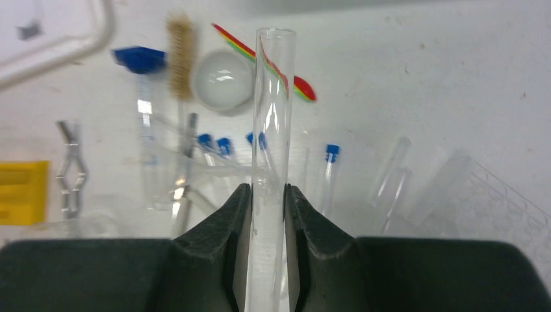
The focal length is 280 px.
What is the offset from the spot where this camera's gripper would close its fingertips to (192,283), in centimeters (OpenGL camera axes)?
(-1.1, -0.3, 10.2)

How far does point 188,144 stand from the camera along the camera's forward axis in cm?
31.4

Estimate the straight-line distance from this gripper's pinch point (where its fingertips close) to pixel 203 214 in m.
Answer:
0.177

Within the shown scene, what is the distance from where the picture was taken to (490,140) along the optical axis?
0.272m

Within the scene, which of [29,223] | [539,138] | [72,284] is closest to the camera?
[72,284]

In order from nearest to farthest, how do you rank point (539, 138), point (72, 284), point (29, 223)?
1. point (72, 284)
2. point (539, 138)
3. point (29, 223)

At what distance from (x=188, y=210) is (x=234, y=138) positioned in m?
0.094

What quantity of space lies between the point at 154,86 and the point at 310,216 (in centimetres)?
29.0

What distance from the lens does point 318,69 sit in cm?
30.0

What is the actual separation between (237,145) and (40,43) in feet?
0.928

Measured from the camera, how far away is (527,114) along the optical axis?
269 mm

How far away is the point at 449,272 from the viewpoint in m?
0.031

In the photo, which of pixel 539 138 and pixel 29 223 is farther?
pixel 29 223

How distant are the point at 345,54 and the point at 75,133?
0.327m

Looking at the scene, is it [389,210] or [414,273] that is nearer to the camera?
[414,273]

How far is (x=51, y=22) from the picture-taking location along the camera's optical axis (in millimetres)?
346

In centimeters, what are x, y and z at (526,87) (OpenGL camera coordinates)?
(24.7, 6.6, -27.1)

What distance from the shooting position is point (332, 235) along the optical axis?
81 mm

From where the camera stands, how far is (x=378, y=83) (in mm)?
291

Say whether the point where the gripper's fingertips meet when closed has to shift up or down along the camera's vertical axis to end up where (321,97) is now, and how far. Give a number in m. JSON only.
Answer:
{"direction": "up", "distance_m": 0.080}

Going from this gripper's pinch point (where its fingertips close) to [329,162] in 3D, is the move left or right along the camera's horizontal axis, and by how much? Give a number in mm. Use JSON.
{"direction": "right", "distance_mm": 60}

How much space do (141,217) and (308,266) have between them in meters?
0.293

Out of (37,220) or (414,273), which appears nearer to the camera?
(414,273)

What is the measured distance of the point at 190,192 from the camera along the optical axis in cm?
30.8

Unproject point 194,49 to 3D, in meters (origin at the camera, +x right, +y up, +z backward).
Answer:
(-0.090, 0.121, -0.320)

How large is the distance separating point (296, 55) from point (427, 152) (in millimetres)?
168

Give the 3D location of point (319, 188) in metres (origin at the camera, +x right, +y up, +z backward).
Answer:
(0.047, -0.034, -0.291)
